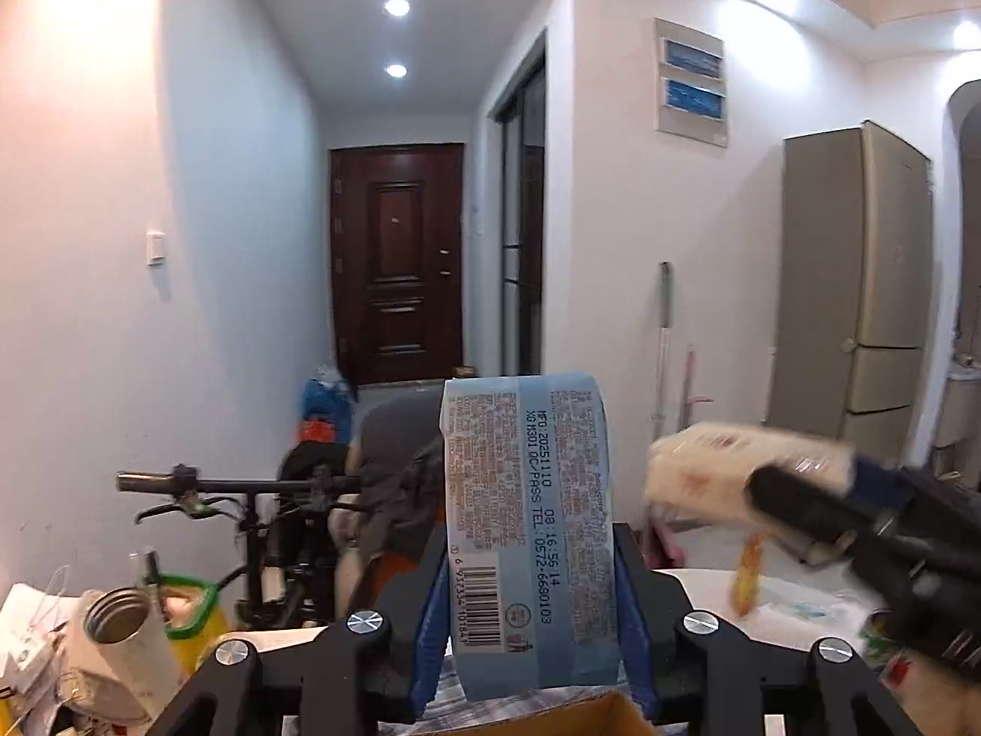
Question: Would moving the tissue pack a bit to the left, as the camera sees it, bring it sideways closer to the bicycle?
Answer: yes

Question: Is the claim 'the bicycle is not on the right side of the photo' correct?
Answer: yes

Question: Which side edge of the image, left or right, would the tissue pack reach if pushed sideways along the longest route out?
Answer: left

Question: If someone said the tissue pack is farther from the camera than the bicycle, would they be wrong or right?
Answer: wrong

